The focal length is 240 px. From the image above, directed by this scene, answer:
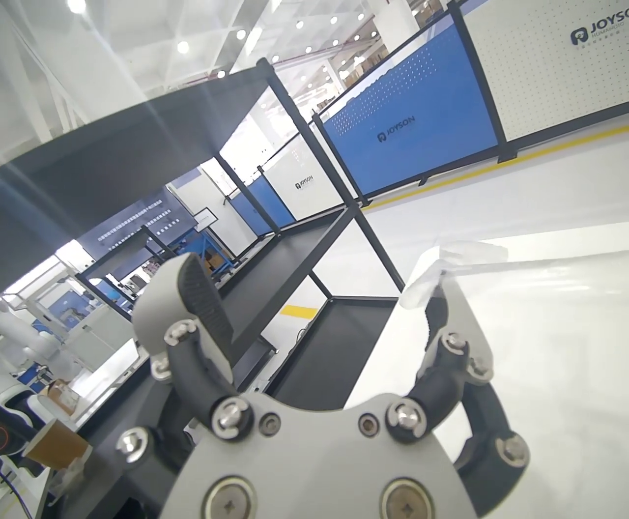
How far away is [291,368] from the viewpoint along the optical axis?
0.795 metres

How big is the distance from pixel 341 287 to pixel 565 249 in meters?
1.438

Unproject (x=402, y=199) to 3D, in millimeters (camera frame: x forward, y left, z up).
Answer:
(2322, -817, 586)

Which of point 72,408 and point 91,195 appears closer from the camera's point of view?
point 91,195

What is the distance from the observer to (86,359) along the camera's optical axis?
3.062 m

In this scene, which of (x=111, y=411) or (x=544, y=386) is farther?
(x=111, y=411)

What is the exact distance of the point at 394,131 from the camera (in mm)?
2092

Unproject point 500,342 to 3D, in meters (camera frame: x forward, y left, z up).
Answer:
(0.243, -0.193, -0.090)

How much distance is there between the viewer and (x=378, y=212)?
7.958 ft

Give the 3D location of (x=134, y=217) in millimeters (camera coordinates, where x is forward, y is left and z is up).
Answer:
(3244, 2662, 586)

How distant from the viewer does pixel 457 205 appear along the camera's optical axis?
1.676m

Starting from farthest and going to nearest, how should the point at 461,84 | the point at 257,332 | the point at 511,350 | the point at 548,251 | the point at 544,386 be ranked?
1. the point at 461,84
2. the point at 257,332
3. the point at 548,251
4. the point at 511,350
5. the point at 544,386

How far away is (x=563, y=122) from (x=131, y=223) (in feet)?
15.470

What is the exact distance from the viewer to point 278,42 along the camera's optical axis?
4125 mm

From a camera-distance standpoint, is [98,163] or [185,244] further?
[185,244]

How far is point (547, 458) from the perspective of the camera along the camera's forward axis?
0.501 ft

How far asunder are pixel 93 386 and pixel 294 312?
4.331 ft

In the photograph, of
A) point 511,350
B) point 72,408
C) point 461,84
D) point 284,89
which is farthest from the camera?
point 461,84

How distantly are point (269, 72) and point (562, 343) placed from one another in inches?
24.48

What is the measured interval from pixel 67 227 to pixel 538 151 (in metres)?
2.474

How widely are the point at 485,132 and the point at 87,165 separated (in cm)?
228.1

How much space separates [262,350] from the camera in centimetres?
158.2

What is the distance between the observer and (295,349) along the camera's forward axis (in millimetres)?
833
